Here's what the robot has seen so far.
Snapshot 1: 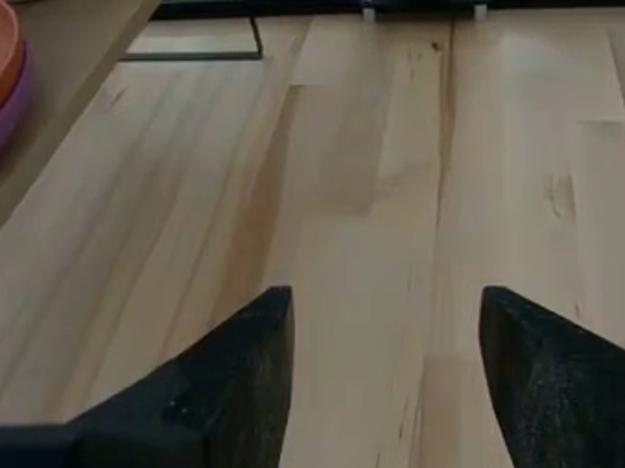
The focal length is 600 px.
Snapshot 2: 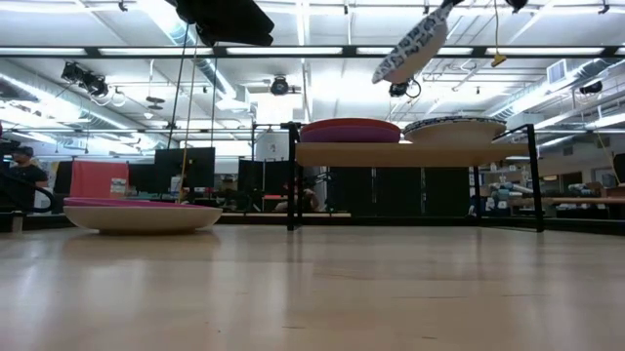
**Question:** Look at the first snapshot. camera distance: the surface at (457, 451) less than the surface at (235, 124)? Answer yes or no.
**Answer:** yes

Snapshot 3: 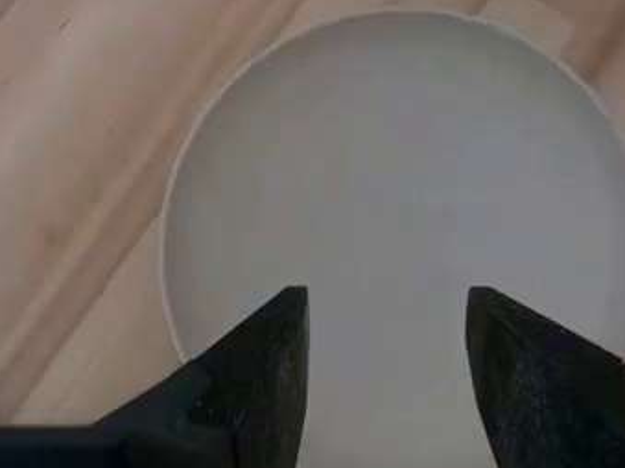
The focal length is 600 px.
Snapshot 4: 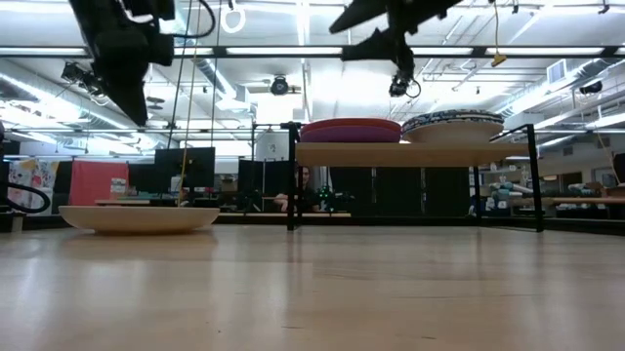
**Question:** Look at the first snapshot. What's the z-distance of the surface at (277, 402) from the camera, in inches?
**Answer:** 3.6

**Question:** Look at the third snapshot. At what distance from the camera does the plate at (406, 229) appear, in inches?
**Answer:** 10.6

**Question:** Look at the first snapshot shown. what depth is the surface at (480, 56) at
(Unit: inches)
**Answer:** 21.1

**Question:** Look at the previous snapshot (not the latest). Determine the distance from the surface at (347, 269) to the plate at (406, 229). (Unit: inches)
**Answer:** 1.3

